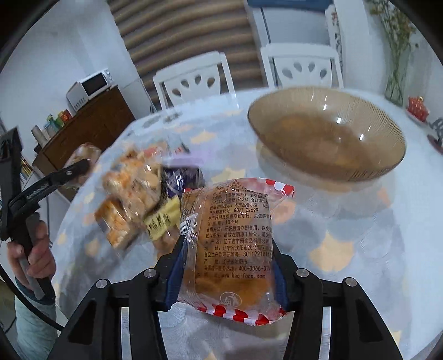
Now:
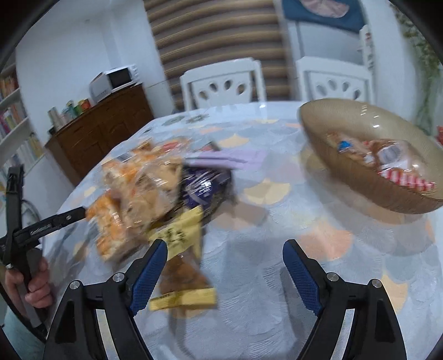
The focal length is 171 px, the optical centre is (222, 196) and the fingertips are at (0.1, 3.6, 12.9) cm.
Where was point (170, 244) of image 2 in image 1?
[159, 226]
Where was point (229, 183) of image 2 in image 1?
[197, 176]
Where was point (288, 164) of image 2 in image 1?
[247, 152]
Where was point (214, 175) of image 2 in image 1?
[185, 172]
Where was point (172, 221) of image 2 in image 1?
[160, 209]
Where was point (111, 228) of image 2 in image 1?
[116, 222]
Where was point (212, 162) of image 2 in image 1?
[181, 162]
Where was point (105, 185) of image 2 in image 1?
[107, 191]
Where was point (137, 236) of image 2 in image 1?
[137, 225]
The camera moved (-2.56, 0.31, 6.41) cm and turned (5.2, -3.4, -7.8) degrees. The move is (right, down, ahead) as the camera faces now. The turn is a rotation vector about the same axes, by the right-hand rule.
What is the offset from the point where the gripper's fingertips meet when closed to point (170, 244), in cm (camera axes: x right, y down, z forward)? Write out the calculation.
Match in image 1: (159, 226)
Lens distortion: too large to triangulate
Estimated depth ≈ 13.3 cm
Right of the camera ≈ -4.3 cm
Down from the camera ≈ 4.0 cm
From the fingertips = (right, down, depth) − fingertips = (-4.3, 4.0, 13.3) − (0.1, 3.6, 12.9) = (-4.4, 0.4, 0.4) cm
Between the fingers? maybe
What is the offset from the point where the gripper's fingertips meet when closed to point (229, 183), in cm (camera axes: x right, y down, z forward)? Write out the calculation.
Match in image 1: (197, 176)
Lens distortion: small
Without the rotation = (197, 176) rotated by (-5.2, 3.4, 7.8) degrees = (209, 189)
Shift in x = 209 − 229 = -20 px
Pixels from centre = 209 − 222 = -13 px
Depth = (focal length × move right − pixels from centre × move ahead) ÷ shift = (171 × (-2.56) − (-13) × 6.41) ÷ (-20) = (-437.76 − (-83.33)) ÷ (-20) = -354.43 ÷ (-20) = 17.7 cm
Right of the camera = (x − centre x) × depth ÷ focal length = (229 − 222) × 17.7 ÷ 171 = 0.7 cm
Down from the camera = (y − centre y) × depth ÷ focal length = (183 − 196) × 17.7 ÷ 171 = -1.3 cm
From the fingertips = (right, down, depth) − fingertips = (0.7, -1.3, 17.7) − (0.1, 3.6, 12.9) = (0.6, -4.9, 4.8) cm
Between the fingers? no
